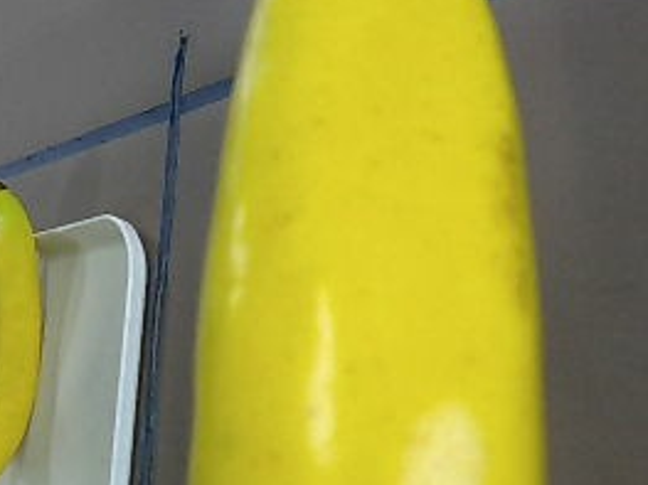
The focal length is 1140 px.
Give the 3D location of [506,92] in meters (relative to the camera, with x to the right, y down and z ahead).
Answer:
(0.026, -0.021, 0.164)

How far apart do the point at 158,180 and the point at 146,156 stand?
0.020 meters

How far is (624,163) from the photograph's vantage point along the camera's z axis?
36.0 centimetres

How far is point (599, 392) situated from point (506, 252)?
8.64 inches

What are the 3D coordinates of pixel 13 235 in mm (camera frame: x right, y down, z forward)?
(-171, -4, 615)

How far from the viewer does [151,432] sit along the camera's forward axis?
53.6 cm

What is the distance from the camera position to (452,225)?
14.3cm

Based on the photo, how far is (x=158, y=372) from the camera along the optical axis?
1.768 feet

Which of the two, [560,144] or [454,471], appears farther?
[560,144]

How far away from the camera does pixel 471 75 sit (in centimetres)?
15.8

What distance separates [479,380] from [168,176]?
1.440 ft

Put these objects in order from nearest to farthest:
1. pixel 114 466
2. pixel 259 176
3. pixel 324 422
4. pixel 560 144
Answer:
pixel 324 422
pixel 259 176
pixel 560 144
pixel 114 466

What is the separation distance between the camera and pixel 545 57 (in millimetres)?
390

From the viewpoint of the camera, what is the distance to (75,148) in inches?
25.45

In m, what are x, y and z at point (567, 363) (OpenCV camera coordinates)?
(0.075, 0.037, 0.364)

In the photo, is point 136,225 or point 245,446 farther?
point 136,225

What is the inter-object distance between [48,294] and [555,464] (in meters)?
0.358

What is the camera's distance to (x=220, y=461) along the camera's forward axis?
135 mm

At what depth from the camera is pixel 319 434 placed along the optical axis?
5.07 inches

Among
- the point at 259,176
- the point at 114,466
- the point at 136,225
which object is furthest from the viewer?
the point at 136,225
